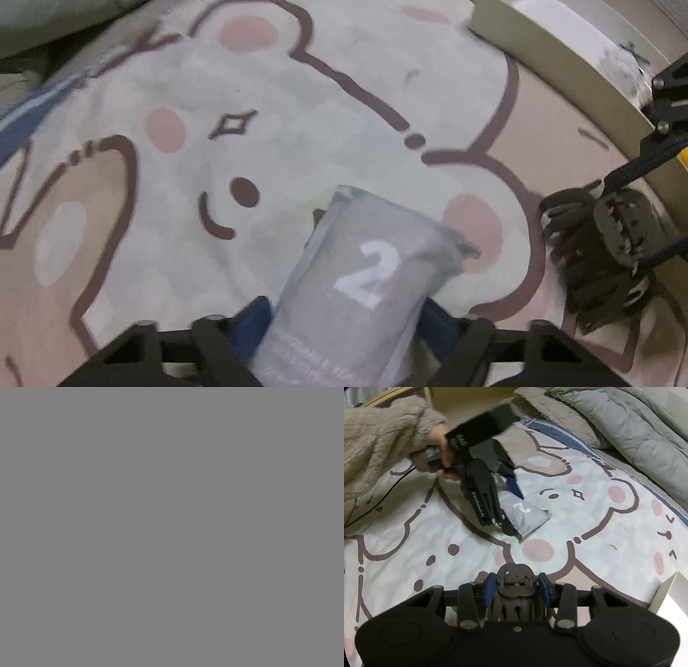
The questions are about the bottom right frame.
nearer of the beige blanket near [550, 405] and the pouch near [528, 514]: pouch
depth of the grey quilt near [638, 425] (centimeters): 38
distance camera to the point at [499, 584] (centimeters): 13
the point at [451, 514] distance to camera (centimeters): 30
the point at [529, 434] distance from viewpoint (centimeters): 50
